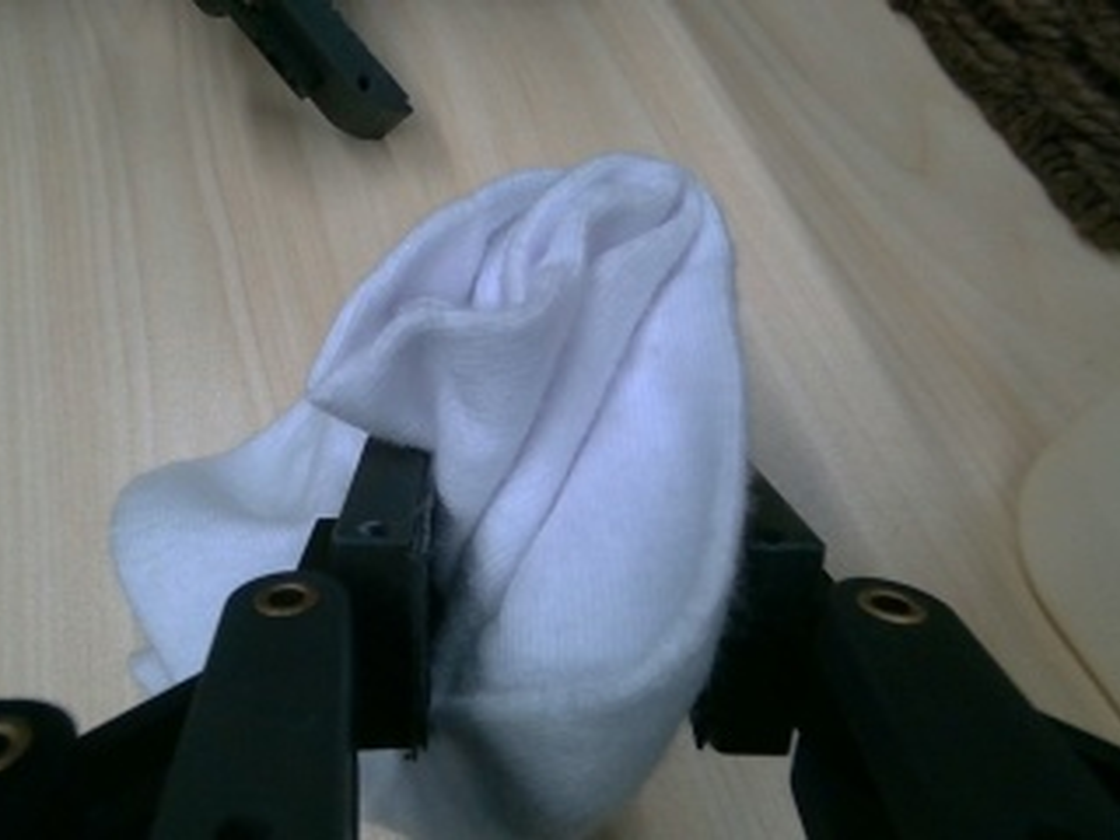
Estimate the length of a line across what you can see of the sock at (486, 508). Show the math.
Actual span ≈ 5.8 cm
Endpoints: (329, 334), (678, 721)
Span in pixels = √((678 - 329)² + (721 - 334)²) = 521 px
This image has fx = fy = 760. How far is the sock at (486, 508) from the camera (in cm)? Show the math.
Distance = focal length × actual span / span in pixels = 760 × 5.8 / 521 = 8.5 cm
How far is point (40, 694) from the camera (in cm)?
14.1
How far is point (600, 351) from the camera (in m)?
0.09
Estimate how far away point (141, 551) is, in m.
0.13
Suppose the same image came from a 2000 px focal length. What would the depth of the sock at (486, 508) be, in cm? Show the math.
Distance = focal length × actual span / span in pixels = 2000 × 5.8 / 521 = 22.3 cm
